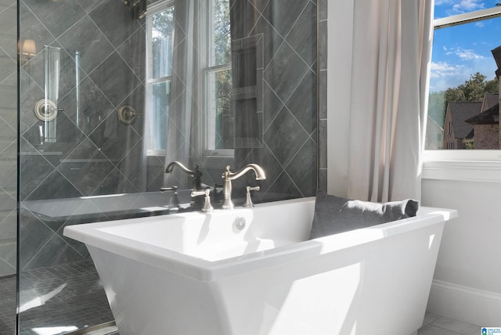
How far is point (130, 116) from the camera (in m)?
2.250
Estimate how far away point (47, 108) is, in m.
1.968
